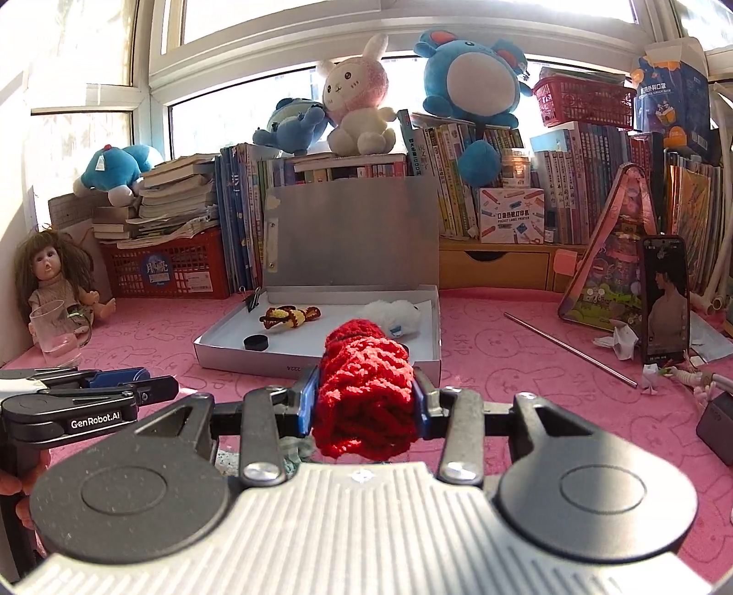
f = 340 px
From the look of it, the surface at (620, 336) is 34.9 cm from the camera.
The estimated distance from the surface at (224, 397) to the surface at (405, 206) is 40.4 cm.
The distance from the camera to the surface at (405, 206) comes out to 55.6 cm.
The camera sees the surface at (294, 179) at a depth of 60.6 cm.
